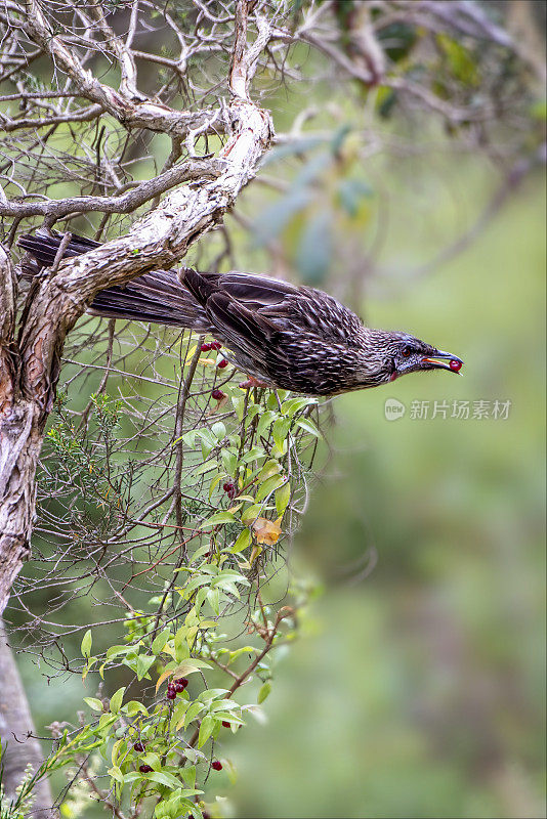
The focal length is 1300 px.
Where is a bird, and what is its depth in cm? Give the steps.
Pixel: (260, 322)
Edge pixels: (17, 243), (457, 372)
Size in the image = sqrt((457 - 17)**2 + (372 - 243)**2) = 459 px
Physical size ~ 34.0 cm
Depth = focal length * physical size / size in the image = 1300 * 34.0 / 459 = 96.3 cm
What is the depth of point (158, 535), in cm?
91.7
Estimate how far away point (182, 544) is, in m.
0.911
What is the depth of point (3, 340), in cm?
78.6
